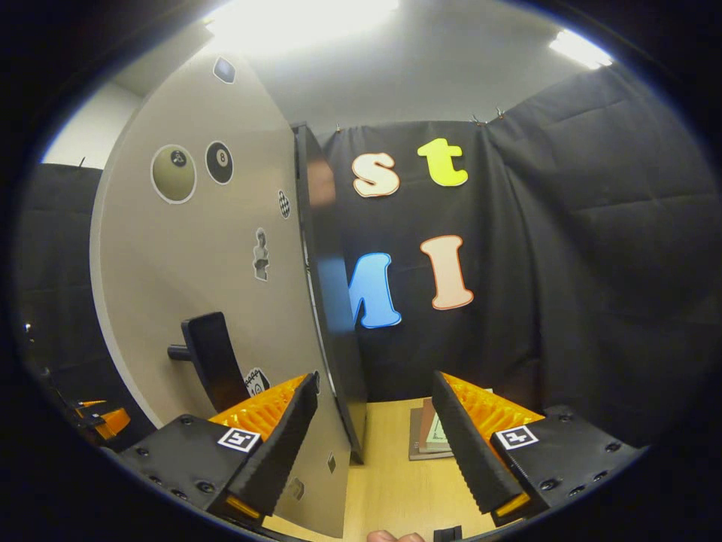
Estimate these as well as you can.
**Depth reading at point column 271, row 370?**
21 cm.

**Depth reading at point column 570, row 202?**
53 cm.

**Depth reading at point column 398, row 348?**
85 cm.

